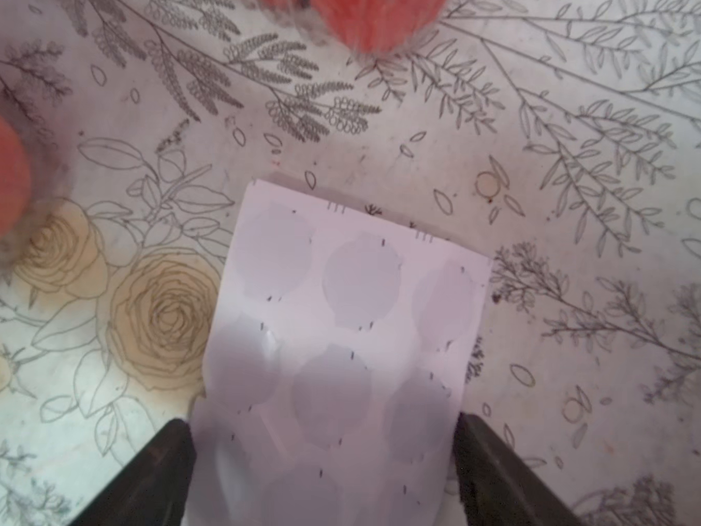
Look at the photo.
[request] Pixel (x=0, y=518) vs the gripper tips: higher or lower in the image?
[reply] lower
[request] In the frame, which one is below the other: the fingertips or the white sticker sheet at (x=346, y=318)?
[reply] the fingertips
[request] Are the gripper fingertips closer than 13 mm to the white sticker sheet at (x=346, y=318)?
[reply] no
